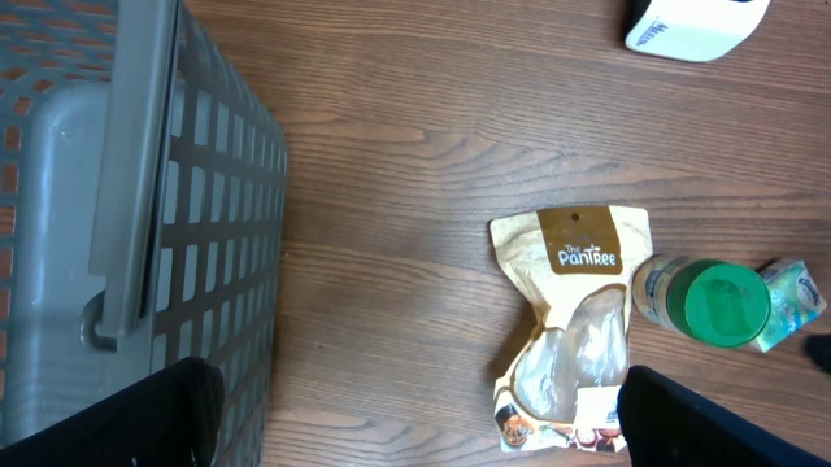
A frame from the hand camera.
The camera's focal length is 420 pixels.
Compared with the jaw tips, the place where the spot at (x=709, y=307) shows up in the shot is higher.
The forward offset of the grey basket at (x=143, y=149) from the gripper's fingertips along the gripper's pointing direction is 5.5 cm.
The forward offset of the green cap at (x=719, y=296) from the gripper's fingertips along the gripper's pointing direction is 19.7 cm.
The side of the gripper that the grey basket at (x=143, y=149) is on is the left.
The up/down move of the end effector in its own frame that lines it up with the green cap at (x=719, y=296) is 11.1 cm down.
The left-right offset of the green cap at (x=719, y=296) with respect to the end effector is 23.2 cm right.
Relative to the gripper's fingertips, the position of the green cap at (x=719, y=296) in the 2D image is higher.
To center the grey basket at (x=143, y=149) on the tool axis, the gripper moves 8.3 cm left and 3.9 cm up.
